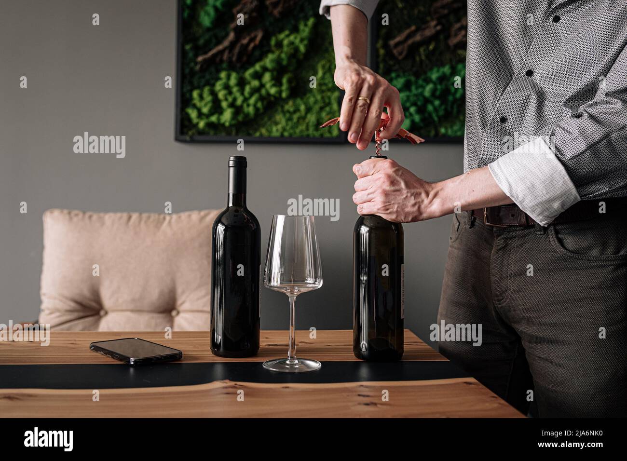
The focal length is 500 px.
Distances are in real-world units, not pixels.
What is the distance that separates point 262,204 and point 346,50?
36.7 inches

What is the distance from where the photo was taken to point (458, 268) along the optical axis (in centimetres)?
116

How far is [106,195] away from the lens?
76.9 inches

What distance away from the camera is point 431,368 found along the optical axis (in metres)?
0.82

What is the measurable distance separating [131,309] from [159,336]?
702 millimetres

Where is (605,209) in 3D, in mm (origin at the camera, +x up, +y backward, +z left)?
(42, -981, -570)

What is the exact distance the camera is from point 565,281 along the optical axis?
100 cm

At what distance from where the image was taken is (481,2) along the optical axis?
1.19 m

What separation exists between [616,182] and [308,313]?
1.29 m

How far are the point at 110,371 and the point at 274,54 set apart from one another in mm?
1502

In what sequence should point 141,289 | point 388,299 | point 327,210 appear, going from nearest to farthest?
point 388,299, point 141,289, point 327,210

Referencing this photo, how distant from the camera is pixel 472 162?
1202mm

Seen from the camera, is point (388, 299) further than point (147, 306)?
No

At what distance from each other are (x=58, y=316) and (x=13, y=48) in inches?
41.3

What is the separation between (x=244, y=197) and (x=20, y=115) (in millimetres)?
1502

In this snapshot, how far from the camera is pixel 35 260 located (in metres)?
1.94

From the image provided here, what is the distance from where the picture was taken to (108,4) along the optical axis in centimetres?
194

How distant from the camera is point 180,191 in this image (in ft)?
6.46

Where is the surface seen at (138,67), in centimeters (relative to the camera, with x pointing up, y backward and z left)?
(63, -194, 68)

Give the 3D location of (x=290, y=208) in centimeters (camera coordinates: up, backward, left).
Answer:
(9, -198, 9)
